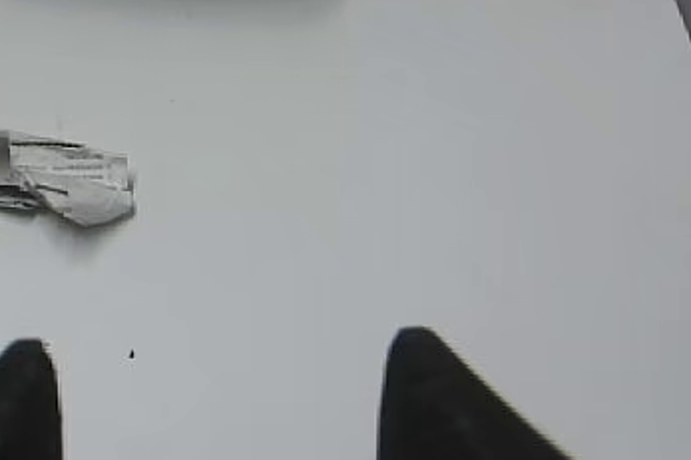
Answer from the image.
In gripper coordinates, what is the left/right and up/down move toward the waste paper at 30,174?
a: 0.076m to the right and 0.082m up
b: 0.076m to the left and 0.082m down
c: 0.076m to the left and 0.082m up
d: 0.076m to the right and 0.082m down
b: 0.076m to the left and 0.082m down
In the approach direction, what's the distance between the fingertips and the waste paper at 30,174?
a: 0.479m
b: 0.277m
b: 0.277m
